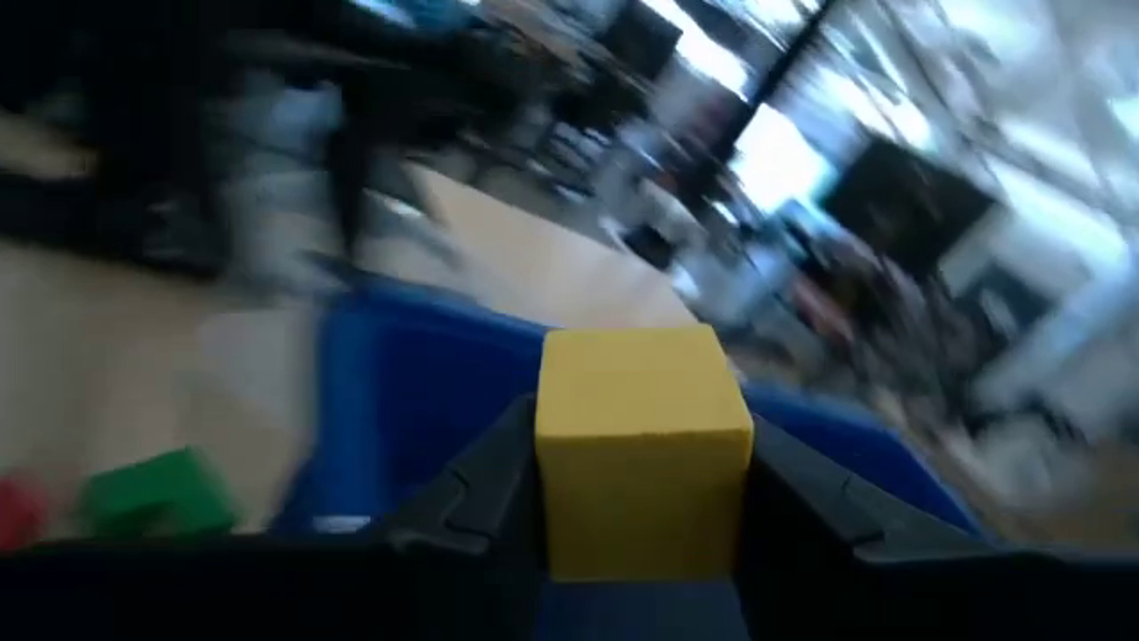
**Question:** What's the minimum gripper opening that fits around the yellow block?
**Answer:** ~30 millimetres

**Question:** I'd like the distance from the camera to the yellow block.
**Answer:** ~83 millimetres

